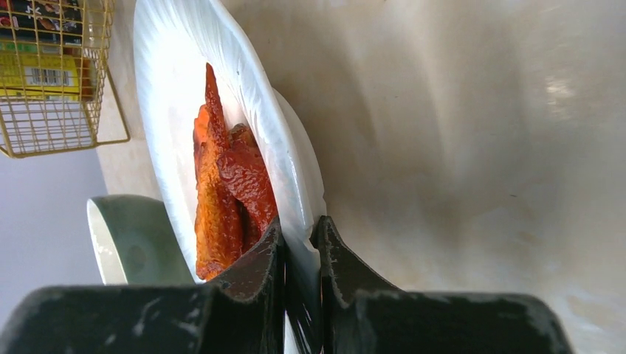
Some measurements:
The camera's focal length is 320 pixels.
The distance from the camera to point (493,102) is 0.100 m.
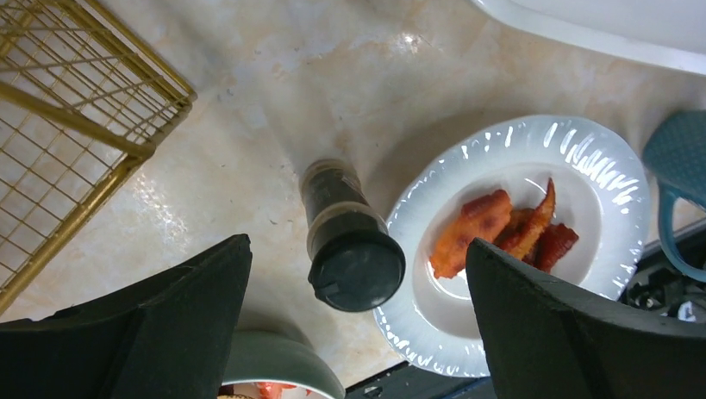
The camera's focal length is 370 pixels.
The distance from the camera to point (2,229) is 0.222 m.
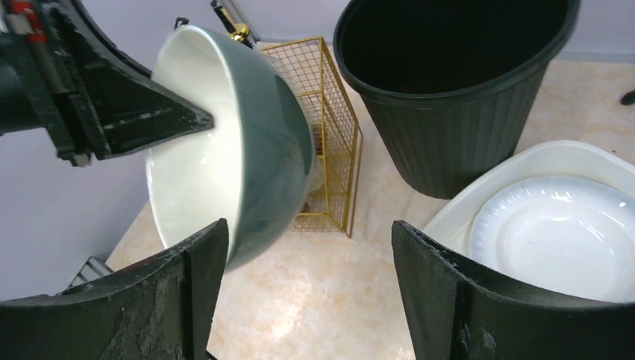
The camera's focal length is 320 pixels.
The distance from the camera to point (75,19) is 0.184 m.
